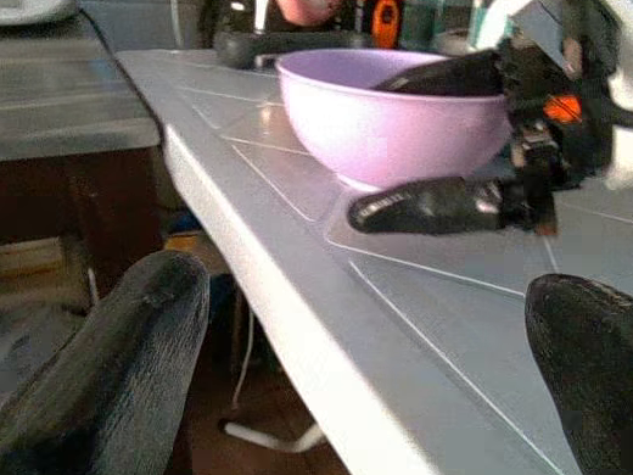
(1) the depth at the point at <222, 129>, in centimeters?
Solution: 36.2 cm, roughly.
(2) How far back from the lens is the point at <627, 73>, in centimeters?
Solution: The point at <627, 73> sits about 16.2 cm away.
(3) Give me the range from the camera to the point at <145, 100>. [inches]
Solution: Roughly 16.6 in from the viewpoint.
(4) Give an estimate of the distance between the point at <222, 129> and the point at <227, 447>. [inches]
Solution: Estimated: 29.3 in.
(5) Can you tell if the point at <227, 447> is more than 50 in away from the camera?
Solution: nope
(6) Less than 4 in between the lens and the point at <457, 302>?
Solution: nope
